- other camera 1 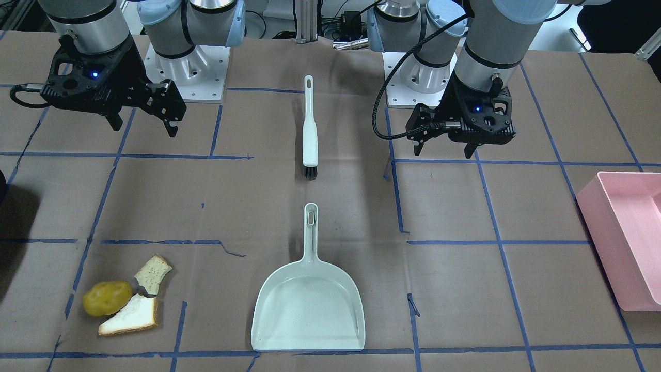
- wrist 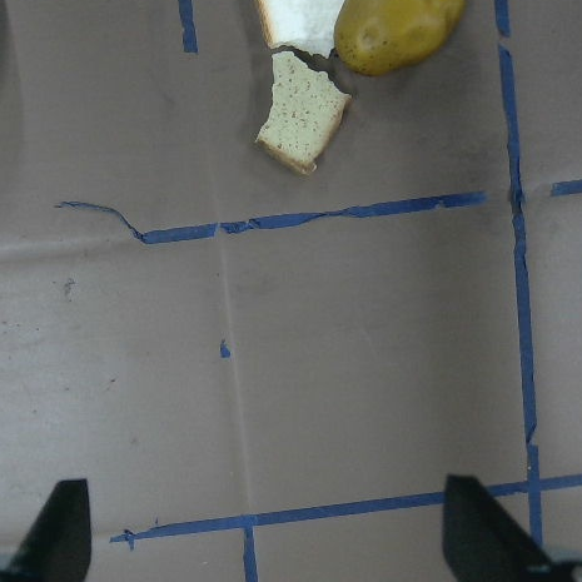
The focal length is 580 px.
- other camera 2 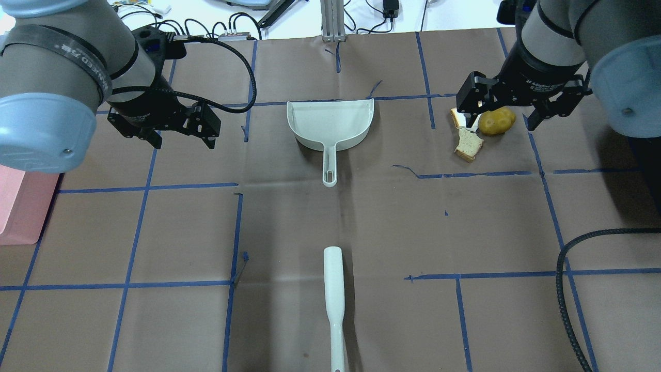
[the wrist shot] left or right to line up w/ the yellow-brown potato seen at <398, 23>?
right

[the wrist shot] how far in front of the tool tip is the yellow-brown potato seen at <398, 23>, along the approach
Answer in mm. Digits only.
252

